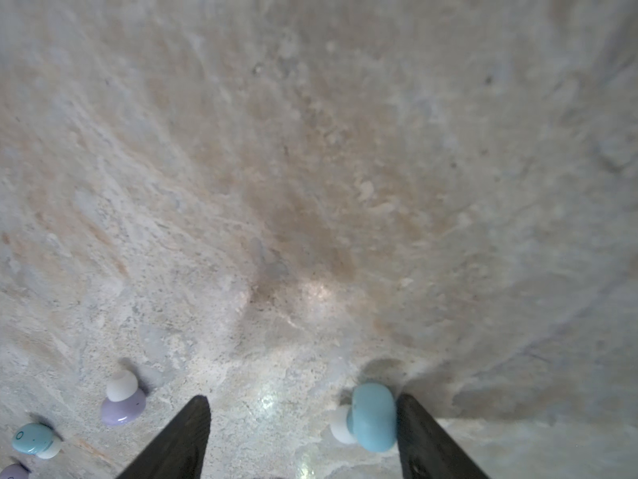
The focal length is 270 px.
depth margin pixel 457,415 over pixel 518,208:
2.6 cm.
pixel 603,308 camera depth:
7.0 cm.
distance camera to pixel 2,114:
7.8 cm.
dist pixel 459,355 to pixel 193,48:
10.5 cm.
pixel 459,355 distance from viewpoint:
8.2 cm.
